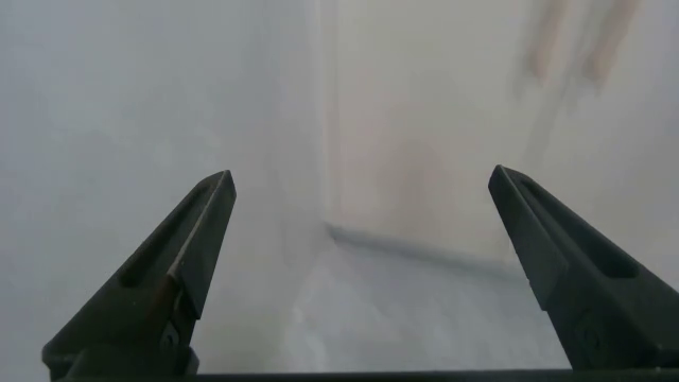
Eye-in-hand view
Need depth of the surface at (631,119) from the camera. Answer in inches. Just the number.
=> 21.3
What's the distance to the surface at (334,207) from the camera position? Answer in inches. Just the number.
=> 34.7
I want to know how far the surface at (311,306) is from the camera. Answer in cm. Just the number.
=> 86.3
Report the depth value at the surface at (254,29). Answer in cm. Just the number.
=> 49.5
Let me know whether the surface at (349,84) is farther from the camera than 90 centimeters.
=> no
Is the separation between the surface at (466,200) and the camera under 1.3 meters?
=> yes
